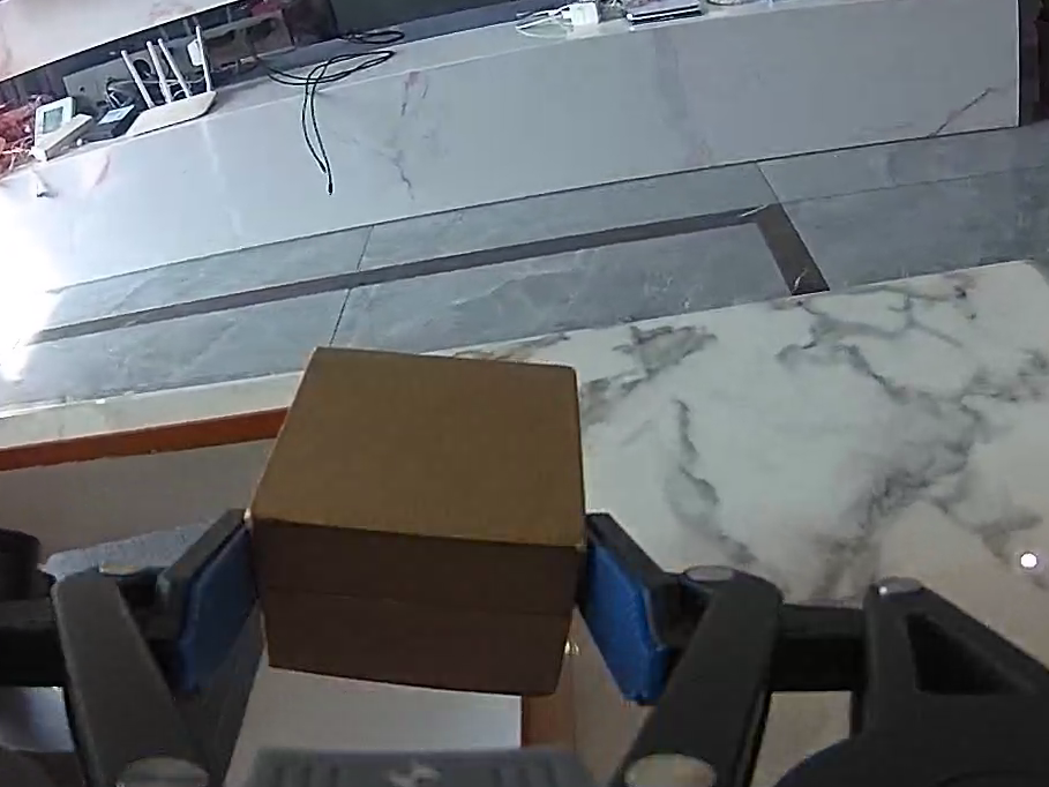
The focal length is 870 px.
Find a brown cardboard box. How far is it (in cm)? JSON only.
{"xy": [418, 514], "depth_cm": 12.9}
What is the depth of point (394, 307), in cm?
148.9
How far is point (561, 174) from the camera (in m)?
1.686
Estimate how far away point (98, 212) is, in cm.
183.2
